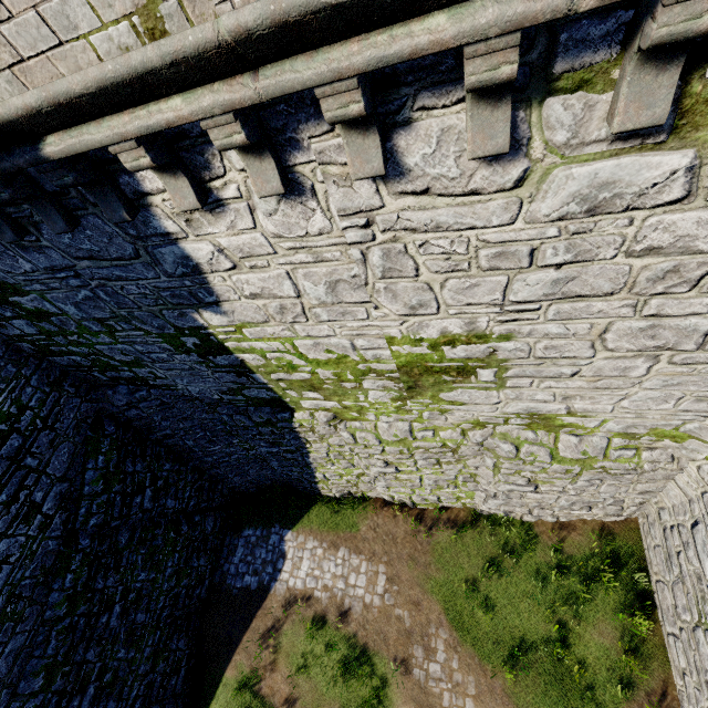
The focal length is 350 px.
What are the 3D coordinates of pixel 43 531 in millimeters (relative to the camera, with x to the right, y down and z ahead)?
(-8019, 4589, 9148)

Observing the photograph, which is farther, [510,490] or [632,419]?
[510,490]

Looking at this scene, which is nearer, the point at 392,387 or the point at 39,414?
the point at 392,387

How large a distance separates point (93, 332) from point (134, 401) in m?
3.43

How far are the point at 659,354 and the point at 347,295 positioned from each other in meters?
4.50

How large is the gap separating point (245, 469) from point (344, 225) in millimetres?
11513

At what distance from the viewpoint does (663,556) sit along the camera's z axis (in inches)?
367

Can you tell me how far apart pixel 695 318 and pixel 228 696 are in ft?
51.6

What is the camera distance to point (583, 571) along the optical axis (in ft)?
33.9

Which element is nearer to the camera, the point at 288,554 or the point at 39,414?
the point at 39,414

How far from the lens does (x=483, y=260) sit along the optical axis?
404cm

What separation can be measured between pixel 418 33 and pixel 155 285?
494cm

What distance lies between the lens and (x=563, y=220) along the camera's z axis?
11.3ft

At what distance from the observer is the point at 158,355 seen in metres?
7.81

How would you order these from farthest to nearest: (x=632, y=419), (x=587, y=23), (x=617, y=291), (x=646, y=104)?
(x=632, y=419) > (x=617, y=291) > (x=646, y=104) > (x=587, y=23)

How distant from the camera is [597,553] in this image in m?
10.4

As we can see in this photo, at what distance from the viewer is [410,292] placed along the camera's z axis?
4.71m

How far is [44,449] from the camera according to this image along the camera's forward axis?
362 inches

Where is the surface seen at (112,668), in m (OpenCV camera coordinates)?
(-6.93, 9.02, 10.15)

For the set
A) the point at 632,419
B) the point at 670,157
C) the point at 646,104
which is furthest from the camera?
the point at 632,419

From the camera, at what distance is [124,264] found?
517 centimetres

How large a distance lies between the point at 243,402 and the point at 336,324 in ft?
16.8

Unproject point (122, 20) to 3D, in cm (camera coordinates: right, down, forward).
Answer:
(-144, -207, 219)
